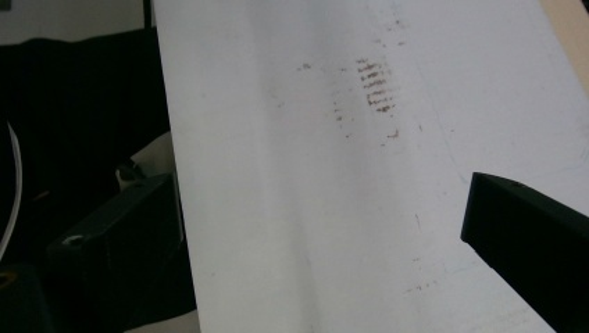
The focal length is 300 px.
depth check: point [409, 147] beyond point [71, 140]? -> nope
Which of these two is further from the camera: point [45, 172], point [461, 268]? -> point [45, 172]
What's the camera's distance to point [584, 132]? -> 36 centimeters
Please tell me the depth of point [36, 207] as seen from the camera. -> 38 centimeters
